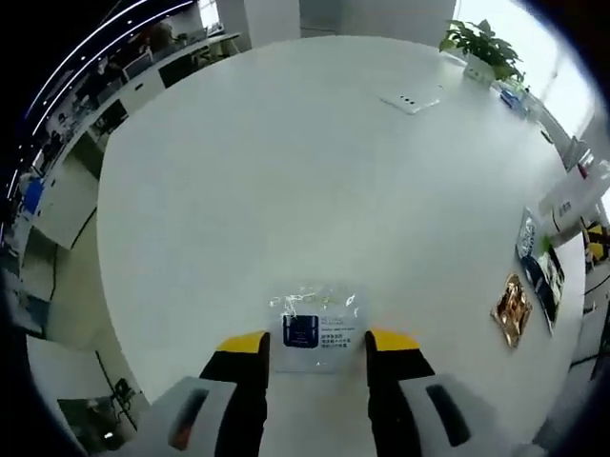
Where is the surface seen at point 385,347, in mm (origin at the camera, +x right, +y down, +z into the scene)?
(34, 51, 82)

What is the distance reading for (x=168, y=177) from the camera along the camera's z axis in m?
0.18

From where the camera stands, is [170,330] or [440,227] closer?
[170,330]

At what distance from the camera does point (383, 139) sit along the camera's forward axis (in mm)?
192

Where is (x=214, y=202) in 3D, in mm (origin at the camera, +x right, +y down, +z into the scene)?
(-88, -34, 162)

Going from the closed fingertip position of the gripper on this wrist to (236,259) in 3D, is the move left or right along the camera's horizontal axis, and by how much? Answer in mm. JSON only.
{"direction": "left", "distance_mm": 55}

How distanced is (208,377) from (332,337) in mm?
83

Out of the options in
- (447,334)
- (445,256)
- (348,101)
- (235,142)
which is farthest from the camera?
(348,101)

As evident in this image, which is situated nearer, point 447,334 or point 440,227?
point 447,334

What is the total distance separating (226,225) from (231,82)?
0.33 metres

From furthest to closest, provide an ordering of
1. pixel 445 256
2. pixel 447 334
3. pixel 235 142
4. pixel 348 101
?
pixel 348 101 > pixel 235 142 > pixel 445 256 > pixel 447 334

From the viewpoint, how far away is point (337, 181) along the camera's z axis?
0.17 meters

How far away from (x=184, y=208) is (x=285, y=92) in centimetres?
22.1

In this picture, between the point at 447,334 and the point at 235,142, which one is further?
the point at 235,142

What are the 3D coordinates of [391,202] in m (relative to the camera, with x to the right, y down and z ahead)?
(0.065, -0.032, 0.160)

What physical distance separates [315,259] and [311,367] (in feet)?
0.25

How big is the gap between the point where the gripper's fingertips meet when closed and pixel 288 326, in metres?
0.02

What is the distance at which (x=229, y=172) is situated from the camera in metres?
0.17

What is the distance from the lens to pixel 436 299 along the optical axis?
12.7cm

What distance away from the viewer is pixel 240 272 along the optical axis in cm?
13.7

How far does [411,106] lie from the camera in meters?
0.23

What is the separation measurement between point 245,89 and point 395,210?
31.2cm

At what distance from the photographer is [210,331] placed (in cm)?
12.0

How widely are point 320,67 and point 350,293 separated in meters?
0.41

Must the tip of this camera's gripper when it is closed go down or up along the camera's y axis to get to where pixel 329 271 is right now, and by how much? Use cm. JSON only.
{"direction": "up", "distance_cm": 2.9}

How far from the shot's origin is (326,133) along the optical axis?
0.638 ft

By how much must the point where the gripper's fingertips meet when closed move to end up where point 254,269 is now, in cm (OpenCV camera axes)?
(-3.9, -2.9, 1.4)
